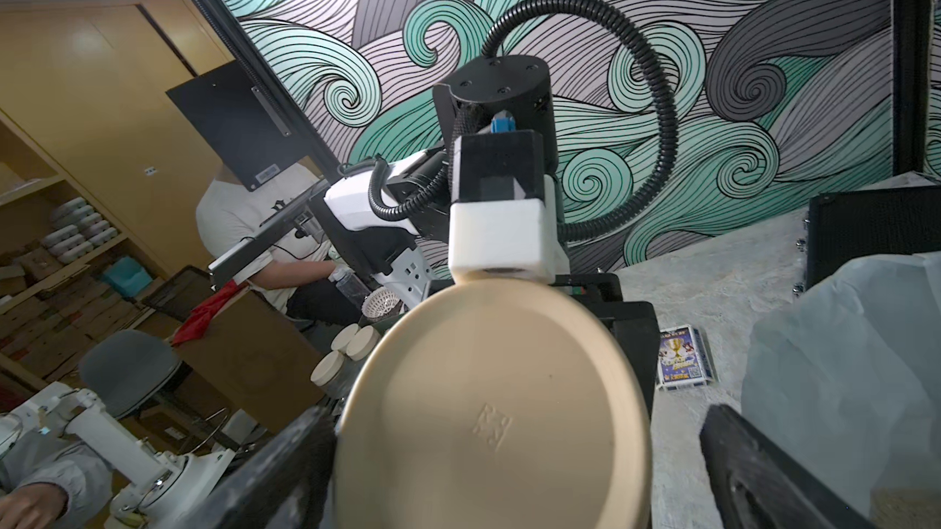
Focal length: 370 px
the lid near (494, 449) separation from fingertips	0.8 centimetres
